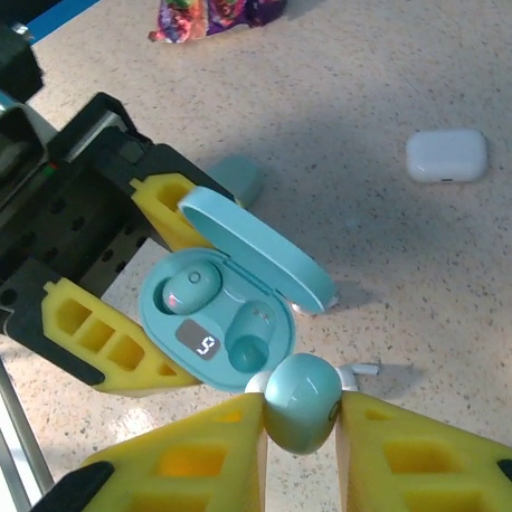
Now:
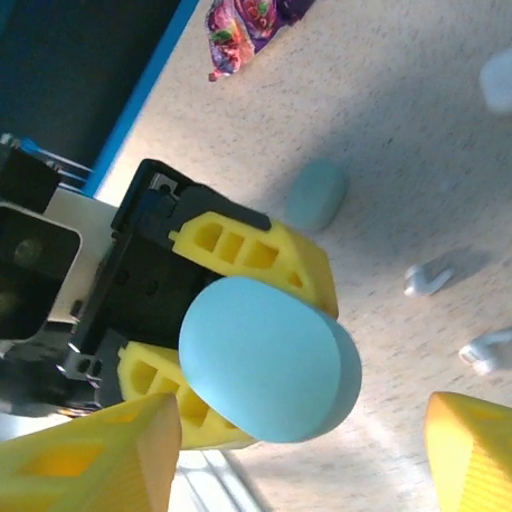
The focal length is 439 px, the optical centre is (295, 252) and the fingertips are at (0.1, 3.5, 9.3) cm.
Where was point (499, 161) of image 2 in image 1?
[402, 218]
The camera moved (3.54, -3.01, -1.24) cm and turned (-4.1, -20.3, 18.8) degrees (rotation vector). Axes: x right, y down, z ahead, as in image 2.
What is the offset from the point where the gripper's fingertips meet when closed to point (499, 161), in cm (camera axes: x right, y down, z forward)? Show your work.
In image 1: (402, 218)
Lens distortion: small
Without the rotation = (402, 218) rotated by (4.1, 20.3, -18.8) degrees = (563, 111)
Shift in x = 563 - 499 = 64 px
Pixels from centre = 563 - 295 = 268 px
Depth = (focal length * move right - pixels from centre * move ahead) / shift = (439 * 3.54 - 268 * (-1.24)) / 64 = (1554.06 - (-332.32)) / 64 = 1886.38 / 64 = 29.5 cm
Right of the camera = (x - centre x) * depth / focal length = (499 - 295) * 29.5 / 439 = 13.7 cm
Down from the camera = (y - centre y) * depth / focal length = (161 - 252) * 29.5 / 439 = -6.1 cm
Offset = (right, down, depth) - fingertips = (13.7, -6.1, 29.5) - (0.1, 3.5, 9.3) = (13.6, -9.6, 20.2) cm
If I closed now, would that point be between the fingertips? no
